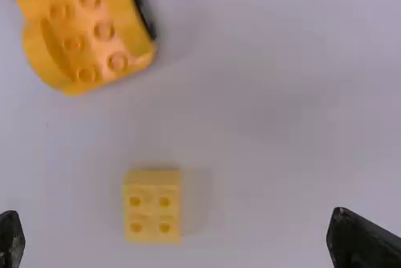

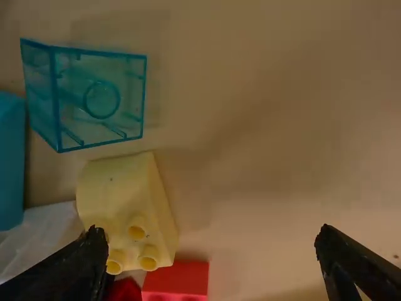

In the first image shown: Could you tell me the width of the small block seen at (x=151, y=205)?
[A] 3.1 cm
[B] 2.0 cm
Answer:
[A]
